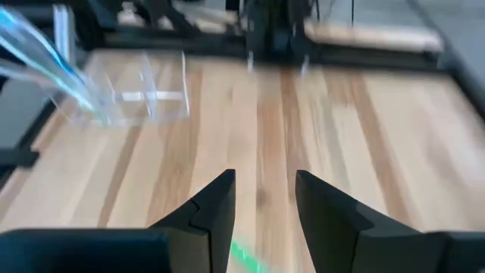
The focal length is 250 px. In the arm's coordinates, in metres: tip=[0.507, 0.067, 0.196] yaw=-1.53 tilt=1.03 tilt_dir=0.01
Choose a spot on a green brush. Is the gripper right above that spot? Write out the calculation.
Green brush: pixel (244, 255)
Going straight down, the gripper lands at: (240, 270)
Error right in the picture ≈ 0.004 m
Error up in the picture ≈ 0.015 m
Picture right, in the arm's axes = (cos(yaw), sin(yaw)) = (cos(-1.53), sin(-1.53)) = (0.041, -0.999)
Picture up, in the arm's axes = (-sin(yaw), cos(yaw)) = (0.999, 0.041)
Move = error right × picture right + error up × picture up = 0.004 × (0.041, -0.999) + 0.015 × (0.999, 0.041) = (0.015, -0.003) m
New position = tip + move = (0.507, 0.067) + (0.015, -0.003) = (0.522, 0.064) m
Distance to move = √(0.015² + (-0.003)²) = 0.015 m
Lined up (within 0.02 m)? 0.015 < 0.02, so yes
